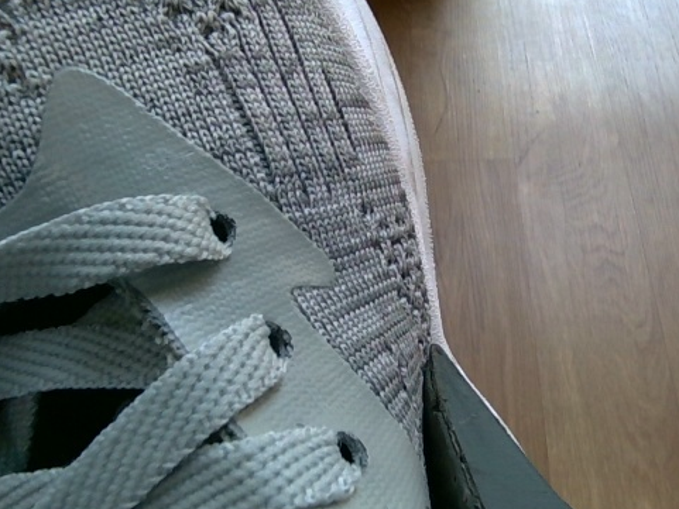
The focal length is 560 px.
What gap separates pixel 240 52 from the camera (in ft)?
0.252

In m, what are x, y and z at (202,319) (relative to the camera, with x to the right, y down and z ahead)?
(-0.016, 0.008, 0.067)

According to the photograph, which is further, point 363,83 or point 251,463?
point 363,83

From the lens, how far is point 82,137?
71mm

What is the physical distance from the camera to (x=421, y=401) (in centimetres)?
8.5

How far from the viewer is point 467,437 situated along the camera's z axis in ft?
0.241

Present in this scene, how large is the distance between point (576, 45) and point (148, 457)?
64.8cm

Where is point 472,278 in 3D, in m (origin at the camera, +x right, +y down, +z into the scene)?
(0.119, 0.021, 0.500)

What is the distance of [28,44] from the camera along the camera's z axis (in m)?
0.072

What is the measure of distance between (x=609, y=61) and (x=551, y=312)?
29.5 cm

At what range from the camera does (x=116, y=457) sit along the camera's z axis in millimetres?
63

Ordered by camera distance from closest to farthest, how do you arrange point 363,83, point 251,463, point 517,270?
1. point 251,463
2. point 363,83
3. point 517,270

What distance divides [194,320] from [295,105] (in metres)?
0.033

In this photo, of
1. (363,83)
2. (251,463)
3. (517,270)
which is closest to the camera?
(251,463)

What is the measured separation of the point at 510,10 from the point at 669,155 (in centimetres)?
24.5

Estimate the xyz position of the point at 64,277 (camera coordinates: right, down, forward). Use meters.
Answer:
(-0.032, 0.003, 0.066)

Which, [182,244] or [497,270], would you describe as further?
[497,270]

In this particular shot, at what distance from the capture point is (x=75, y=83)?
7.2 cm

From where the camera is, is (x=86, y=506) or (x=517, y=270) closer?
(x=86, y=506)

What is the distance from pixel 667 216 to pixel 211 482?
0.539 m

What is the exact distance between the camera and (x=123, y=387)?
7.0 cm

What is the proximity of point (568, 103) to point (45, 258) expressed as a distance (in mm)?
583

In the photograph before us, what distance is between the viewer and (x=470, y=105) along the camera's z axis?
1.886 feet
